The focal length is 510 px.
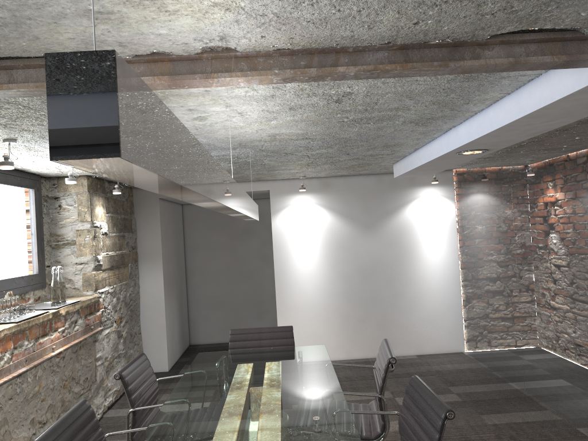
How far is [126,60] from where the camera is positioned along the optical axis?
1708 mm

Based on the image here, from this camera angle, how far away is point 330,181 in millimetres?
5987

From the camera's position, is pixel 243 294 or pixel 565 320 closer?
pixel 565 320

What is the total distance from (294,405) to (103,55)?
2187mm

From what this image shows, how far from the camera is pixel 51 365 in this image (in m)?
3.61

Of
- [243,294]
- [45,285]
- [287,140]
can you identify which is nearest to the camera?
[287,140]

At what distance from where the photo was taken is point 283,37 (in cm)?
160

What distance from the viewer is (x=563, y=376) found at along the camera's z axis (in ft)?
12.7

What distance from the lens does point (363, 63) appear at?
1.75 meters

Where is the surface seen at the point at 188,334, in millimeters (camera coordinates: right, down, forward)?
(-1494, 1607, 7180)

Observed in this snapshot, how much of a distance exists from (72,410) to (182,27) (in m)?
1.65

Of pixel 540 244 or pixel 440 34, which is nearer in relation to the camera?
pixel 440 34

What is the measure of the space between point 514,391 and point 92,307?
377cm

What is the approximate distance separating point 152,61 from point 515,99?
171 centimetres

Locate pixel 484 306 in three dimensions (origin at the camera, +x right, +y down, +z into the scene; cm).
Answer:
(199, 90, 531)

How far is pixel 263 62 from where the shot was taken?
174 cm

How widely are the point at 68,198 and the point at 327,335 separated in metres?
3.18

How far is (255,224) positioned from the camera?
7.32m

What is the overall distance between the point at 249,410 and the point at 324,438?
50cm

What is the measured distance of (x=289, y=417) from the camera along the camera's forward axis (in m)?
2.27

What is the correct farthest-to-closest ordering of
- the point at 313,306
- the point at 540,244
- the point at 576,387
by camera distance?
the point at 313,306, the point at 540,244, the point at 576,387

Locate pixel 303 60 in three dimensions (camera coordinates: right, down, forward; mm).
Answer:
(32, -549, 1741)

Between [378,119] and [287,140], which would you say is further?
[287,140]
